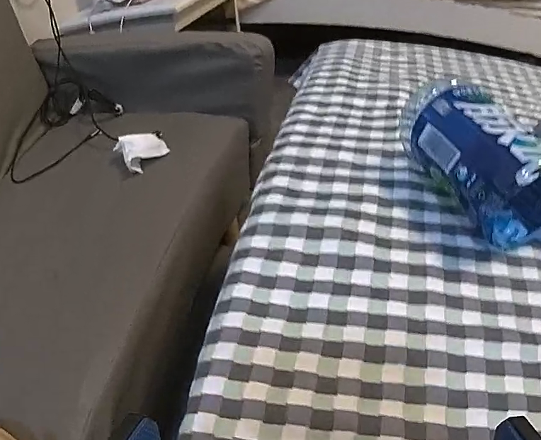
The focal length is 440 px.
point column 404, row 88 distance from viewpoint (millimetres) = 401
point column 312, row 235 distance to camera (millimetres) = 257
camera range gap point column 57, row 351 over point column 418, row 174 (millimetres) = 165
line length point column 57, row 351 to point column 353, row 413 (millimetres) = 416
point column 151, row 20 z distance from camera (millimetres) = 977
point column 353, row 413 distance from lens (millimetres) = 174
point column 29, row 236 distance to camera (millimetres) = 612
